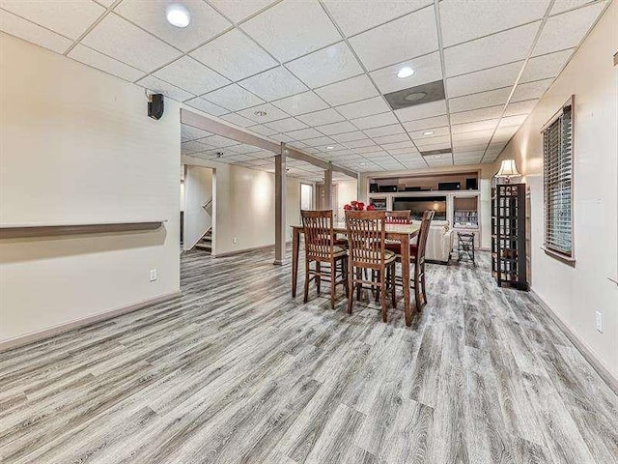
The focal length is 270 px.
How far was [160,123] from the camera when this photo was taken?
314cm

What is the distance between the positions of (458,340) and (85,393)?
106 inches

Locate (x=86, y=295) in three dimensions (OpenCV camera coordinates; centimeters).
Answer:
(-216, 61, 259)

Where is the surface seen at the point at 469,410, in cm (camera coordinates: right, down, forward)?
(89, 98, 147)

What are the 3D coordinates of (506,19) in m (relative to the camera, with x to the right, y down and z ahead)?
(1.42, -1.53, 1.93)

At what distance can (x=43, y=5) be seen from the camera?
1.81 meters

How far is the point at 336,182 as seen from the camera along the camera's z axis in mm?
10625

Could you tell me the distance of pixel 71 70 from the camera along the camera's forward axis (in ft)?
7.99

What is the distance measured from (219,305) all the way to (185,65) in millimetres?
2514

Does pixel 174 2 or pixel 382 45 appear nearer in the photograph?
pixel 174 2

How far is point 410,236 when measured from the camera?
2697mm

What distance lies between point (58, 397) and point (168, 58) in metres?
2.71

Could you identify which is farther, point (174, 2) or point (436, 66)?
point (436, 66)

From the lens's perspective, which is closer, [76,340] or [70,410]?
[70,410]

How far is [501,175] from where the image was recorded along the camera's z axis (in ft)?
13.2

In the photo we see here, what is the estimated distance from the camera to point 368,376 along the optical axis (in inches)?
70.8

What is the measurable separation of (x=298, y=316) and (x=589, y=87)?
10.1ft

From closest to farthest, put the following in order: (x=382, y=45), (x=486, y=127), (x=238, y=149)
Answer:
(x=382, y=45) → (x=486, y=127) → (x=238, y=149)

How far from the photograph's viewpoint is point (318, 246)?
126 inches

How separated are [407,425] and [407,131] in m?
4.37

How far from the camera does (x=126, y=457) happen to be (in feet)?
3.90

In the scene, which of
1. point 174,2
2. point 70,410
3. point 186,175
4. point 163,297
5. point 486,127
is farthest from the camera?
point 186,175

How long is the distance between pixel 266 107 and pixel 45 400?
11.3 ft
